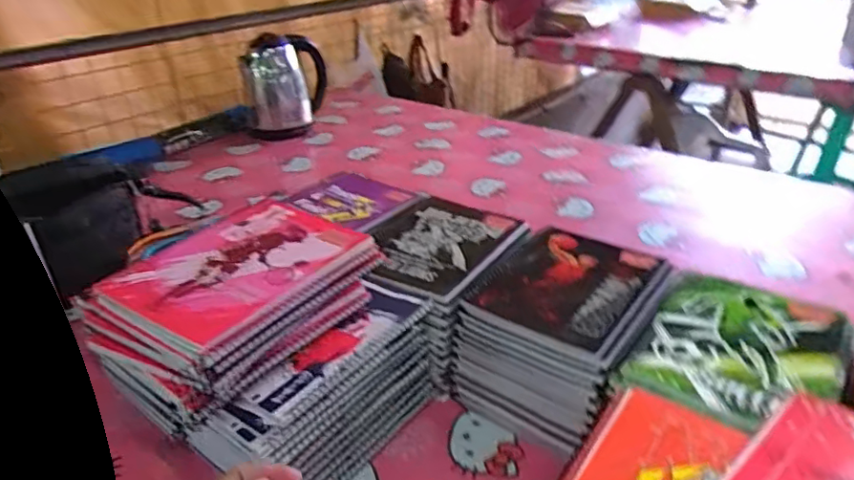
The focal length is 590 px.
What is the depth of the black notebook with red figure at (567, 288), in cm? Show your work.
Edges: (464, 303), (670, 267)
Physical size ≈ 21.8 cm
Apparent size = √((670 - 464)² + (303 - 267)²) = 209 px
Depth = focal length · physical size / apparent size = 590 · 21.8 / 209 = 61.5 cm
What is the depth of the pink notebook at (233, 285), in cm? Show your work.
Edges: (144, 342), (362, 233)
Physical size ≈ 22.0 cm
Apparent size = √((362 - 144)² + (342 - 233)²) = 244 px
Depth = focal length · physical size / apparent size = 590 · 22.0 / 244 = 53.2 cm
